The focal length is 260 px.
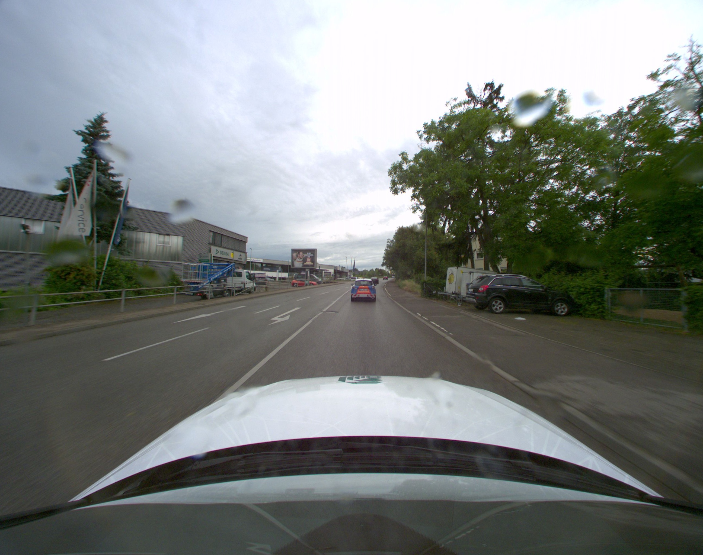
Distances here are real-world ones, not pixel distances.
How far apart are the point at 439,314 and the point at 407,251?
31.4 metres

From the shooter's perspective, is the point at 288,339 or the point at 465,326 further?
the point at 465,326

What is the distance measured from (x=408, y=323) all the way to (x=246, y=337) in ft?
16.2

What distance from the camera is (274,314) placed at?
34.9 ft

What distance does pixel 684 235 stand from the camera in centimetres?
1107

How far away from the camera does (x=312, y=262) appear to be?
38.2 metres

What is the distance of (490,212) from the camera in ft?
74.7

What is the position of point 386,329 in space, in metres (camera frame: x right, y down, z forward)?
(0.91, 1.57, 7.87)

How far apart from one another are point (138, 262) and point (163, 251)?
6.37 ft

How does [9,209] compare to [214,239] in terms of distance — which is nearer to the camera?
[9,209]

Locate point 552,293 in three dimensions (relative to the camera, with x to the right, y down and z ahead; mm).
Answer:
(8465, 729, 11385)

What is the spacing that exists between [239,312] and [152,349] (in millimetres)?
5654

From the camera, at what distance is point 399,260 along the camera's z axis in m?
44.1

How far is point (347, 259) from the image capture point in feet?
247

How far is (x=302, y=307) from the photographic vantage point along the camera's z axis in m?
13.1

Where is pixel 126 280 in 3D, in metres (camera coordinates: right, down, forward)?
(-15.96, 0.33, 18.28)

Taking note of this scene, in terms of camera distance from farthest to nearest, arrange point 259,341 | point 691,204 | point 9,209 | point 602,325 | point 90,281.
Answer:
point 9,209 → point 90,281 → point 691,204 → point 602,325 → point 259,341

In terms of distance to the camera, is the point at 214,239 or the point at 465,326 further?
the point at 214,239

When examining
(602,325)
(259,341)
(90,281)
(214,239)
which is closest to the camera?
(259,341)

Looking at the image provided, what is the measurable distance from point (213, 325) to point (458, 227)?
15.8m

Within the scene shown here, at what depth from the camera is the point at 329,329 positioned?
771 cm

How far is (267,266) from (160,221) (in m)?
49.0

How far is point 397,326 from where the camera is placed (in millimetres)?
8335
